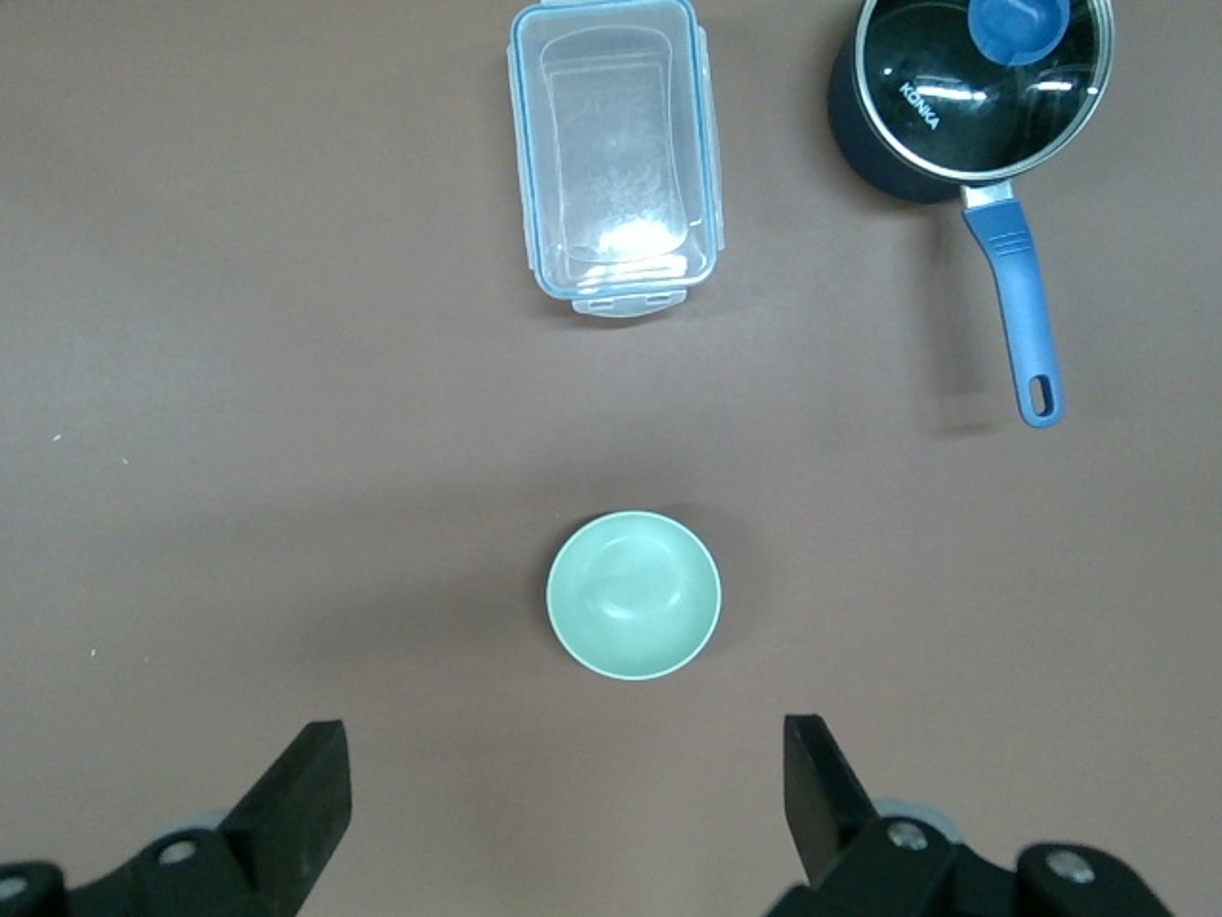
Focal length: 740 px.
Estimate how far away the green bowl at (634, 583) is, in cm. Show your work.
Actual size ≈ 13.8 cm
Opposite edges: (547, 596), (720, 596)
Apparent size = 720 − 547 = 173 px
Distance = focal length × actual size / apparent size = 740 × 13.8 / 173 = 59.0 cm
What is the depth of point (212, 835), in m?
0.106
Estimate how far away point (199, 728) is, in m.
0.640
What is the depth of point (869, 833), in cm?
10.6
